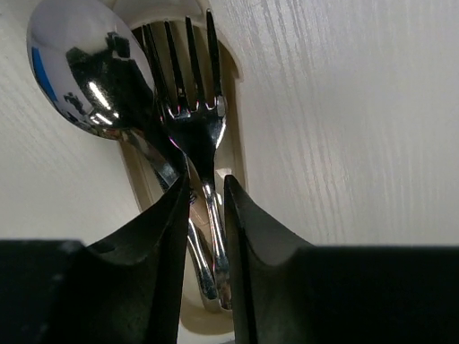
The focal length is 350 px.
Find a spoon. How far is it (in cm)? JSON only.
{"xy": [89, 64], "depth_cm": 10.8}
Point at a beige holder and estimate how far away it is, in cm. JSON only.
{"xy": [196, 319], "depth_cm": 21.2}
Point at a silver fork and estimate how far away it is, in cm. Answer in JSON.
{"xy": [196, 128], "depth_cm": 13.3}
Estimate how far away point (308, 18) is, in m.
0.134
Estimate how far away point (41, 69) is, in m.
0.108
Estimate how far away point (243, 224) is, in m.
0.094
